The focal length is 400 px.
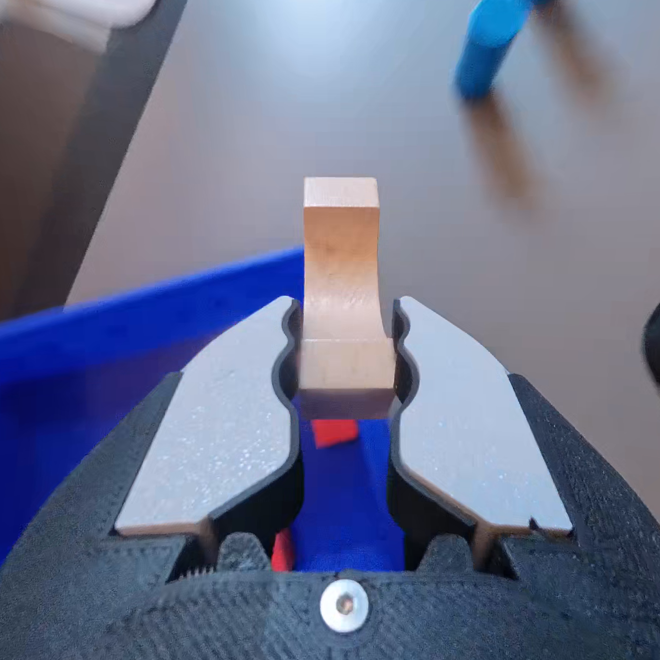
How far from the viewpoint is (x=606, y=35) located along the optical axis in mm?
281

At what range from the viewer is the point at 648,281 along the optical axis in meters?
0.278

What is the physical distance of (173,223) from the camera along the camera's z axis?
0.315 meters

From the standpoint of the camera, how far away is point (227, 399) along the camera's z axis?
0.286ft

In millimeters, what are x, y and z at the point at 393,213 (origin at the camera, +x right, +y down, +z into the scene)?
(48, -87, 298)

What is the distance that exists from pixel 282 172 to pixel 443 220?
0.126m

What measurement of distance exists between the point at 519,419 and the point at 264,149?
0.947 ft

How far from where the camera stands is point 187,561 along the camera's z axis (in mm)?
62

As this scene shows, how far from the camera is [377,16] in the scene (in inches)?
11.76

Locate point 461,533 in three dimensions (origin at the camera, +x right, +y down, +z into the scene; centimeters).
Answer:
(2.1, 3.3, 6.4)

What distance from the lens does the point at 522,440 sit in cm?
7.6

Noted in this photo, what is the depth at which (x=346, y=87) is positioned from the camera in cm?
30.1

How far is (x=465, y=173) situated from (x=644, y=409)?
0.699 ft

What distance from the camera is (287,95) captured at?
30.6cm

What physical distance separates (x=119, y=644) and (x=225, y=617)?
12 mm

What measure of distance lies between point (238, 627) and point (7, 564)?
1.46 inches

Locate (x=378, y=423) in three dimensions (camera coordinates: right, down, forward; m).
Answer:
(0.037, 0.068, 0.292)
